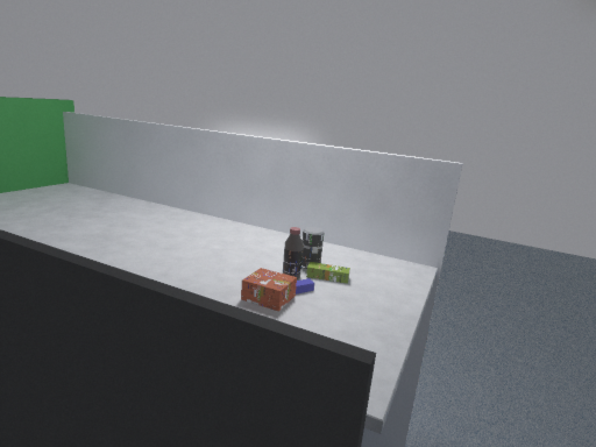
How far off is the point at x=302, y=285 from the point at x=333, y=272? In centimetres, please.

13.0 cm.

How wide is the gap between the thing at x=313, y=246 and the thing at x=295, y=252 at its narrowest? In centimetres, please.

4.4 cm.

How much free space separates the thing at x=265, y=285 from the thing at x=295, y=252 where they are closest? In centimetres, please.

8.5 cm.

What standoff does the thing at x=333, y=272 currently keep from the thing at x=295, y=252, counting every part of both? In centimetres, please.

1.7 cm.

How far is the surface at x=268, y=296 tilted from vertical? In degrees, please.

0°.

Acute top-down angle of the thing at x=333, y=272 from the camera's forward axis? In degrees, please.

80°.

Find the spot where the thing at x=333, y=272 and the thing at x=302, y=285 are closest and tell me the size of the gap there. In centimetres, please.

5.8 cm.

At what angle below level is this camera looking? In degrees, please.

17°.

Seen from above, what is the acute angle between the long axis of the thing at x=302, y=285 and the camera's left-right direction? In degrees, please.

31°.

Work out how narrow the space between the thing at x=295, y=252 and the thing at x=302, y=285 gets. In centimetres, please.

5.1 cm.

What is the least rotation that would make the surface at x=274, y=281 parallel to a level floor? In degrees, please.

0°.

